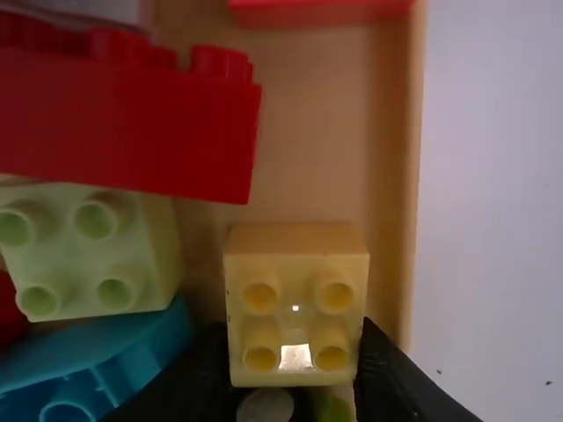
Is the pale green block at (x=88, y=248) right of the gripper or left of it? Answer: Left
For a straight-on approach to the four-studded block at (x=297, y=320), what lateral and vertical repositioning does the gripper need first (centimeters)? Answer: Right: 0.2 cm, then up: 1.6 cm
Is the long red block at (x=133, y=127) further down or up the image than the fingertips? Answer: Up
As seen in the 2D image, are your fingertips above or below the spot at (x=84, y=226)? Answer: Below
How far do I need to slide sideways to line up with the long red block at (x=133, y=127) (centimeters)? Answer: Left: 2.5 cm
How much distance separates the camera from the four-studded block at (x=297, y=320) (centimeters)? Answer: About 7.8 cm
